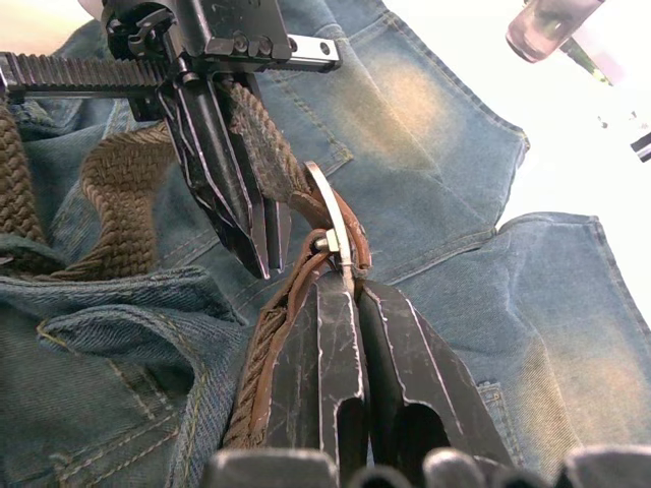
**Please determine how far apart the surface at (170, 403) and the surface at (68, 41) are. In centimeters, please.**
~20.4 cm

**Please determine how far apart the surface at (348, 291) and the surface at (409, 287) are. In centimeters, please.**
~16.4 cm

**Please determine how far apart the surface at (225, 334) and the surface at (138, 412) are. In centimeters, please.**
~4.8 cm

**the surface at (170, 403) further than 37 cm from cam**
no

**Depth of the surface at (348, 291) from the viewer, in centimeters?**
~8.6 cm

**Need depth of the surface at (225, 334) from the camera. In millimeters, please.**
~140 mm

